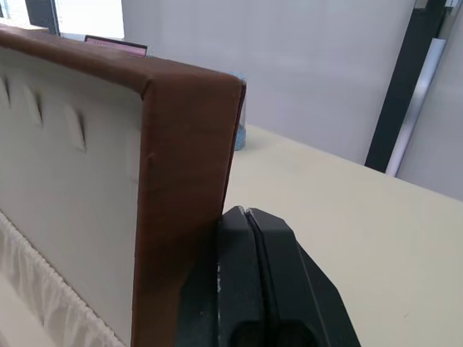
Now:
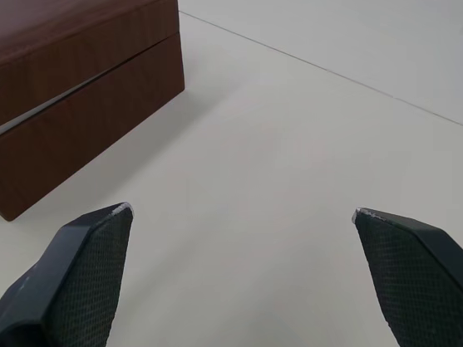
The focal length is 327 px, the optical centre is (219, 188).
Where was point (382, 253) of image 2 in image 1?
on the gripper
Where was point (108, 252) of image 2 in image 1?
on the gripper
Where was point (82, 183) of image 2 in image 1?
out of view
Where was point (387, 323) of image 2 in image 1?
on the gripper
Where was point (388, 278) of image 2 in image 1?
on the gripper
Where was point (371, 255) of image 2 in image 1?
on the gripper
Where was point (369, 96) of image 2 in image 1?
out of view
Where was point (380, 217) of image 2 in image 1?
on the gripper
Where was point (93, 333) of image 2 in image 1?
on the gripper
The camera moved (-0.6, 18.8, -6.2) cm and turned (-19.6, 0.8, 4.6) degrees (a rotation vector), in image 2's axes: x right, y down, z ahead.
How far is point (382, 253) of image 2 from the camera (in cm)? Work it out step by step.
Same point in image 1: it moves with the camera, so can't triangulate
Estimated depth: about 8.6 cm
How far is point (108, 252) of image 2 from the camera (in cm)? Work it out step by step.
Same point in image 1: it moves with the camera, so can't triangulate
Estimated depth: about 8.0 cm
